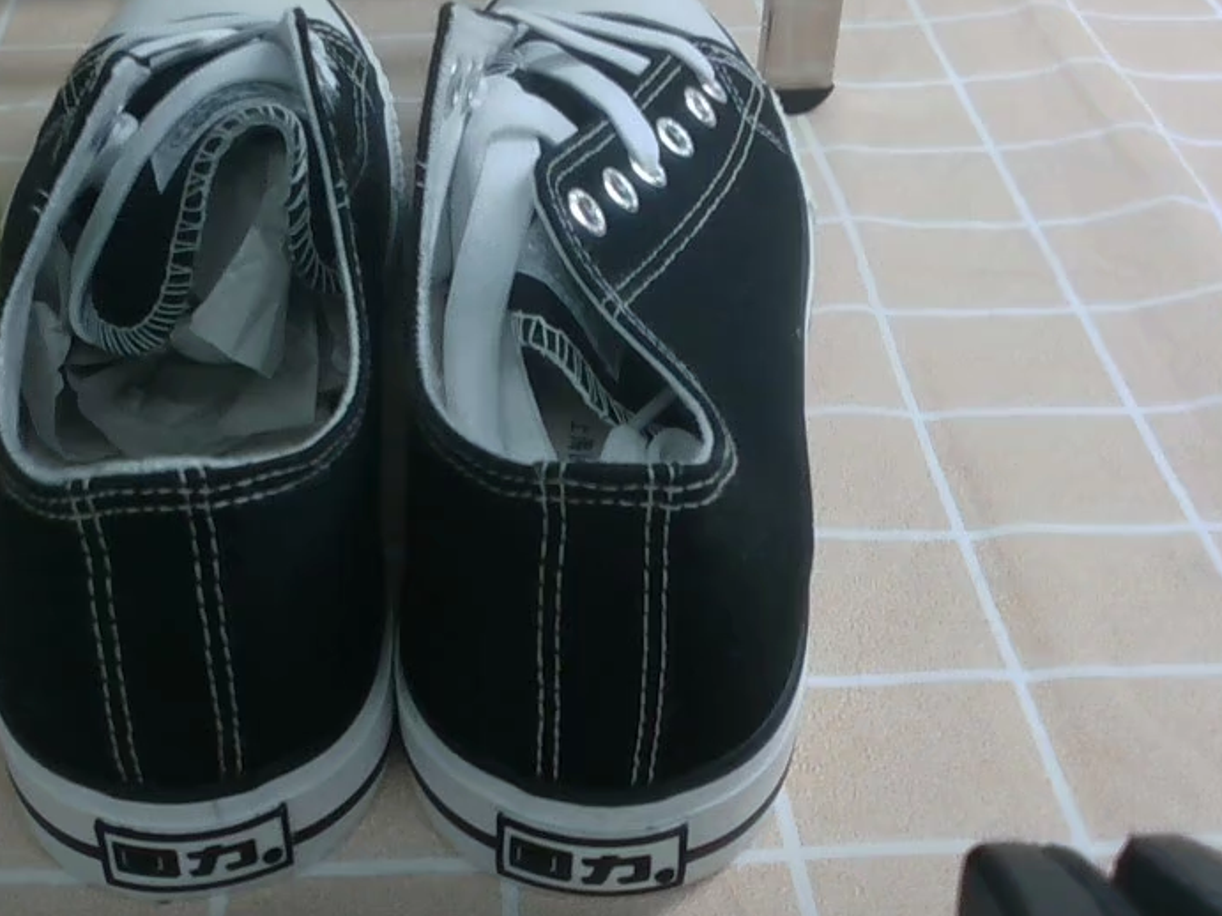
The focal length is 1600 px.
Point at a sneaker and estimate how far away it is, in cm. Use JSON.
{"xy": [655, 480], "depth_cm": 20.8}
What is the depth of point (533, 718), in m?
0.23
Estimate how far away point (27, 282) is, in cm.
24.5
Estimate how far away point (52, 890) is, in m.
0.27
